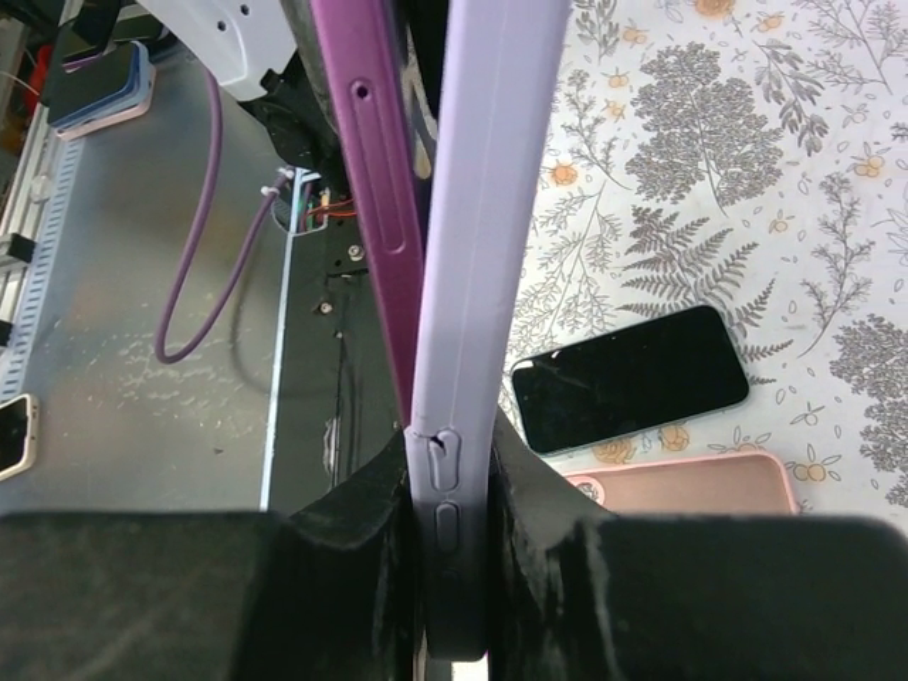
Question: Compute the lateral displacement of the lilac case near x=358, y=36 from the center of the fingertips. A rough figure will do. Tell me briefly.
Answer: Approximately 1 cm to the left.

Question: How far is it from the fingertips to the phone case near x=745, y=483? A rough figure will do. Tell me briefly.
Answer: Estimated at 26 cm.

